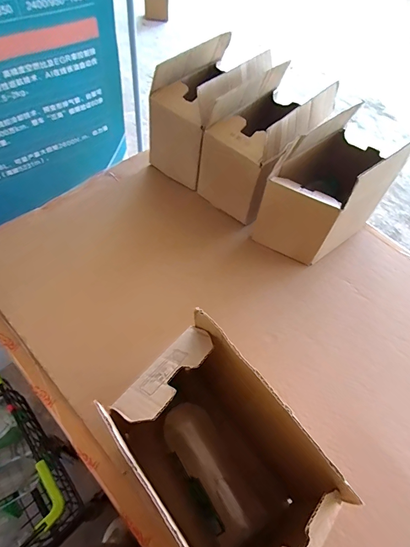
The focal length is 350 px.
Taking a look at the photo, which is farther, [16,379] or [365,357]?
[16,379]

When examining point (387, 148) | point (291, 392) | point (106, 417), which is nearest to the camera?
point (106, 417)

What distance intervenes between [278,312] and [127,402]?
0.352 m

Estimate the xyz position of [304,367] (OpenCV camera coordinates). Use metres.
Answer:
(0.163, 0.154, 0.570)

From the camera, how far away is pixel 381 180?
0.569 m

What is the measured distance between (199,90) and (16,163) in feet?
1.835

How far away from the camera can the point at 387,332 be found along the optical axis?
1.989 ft

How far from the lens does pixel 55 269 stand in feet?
2.046

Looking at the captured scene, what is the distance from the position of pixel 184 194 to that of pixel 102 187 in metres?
0.174

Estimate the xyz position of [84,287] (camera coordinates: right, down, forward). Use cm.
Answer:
(-21.6, 2.5, 62.1)

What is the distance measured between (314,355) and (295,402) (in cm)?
8.8

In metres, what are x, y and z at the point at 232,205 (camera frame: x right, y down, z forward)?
(0.057, -0.137, 0.708)

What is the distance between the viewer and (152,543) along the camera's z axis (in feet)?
1.412

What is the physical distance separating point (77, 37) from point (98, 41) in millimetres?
55

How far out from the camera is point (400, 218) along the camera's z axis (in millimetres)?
1839

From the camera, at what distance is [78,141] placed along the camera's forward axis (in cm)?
95.4

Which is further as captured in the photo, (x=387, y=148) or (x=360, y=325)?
(x=387, y=148)

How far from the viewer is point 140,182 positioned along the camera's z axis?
0.753m

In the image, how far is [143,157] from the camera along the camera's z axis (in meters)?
0.781

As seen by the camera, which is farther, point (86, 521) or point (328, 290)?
point (86, 521)

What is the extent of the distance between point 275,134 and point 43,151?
0.646m

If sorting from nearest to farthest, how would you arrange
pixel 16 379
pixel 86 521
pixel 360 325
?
pixel 360 325 → pixel 86 521 → pixel 16 379

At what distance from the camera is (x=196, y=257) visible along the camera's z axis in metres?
0.677
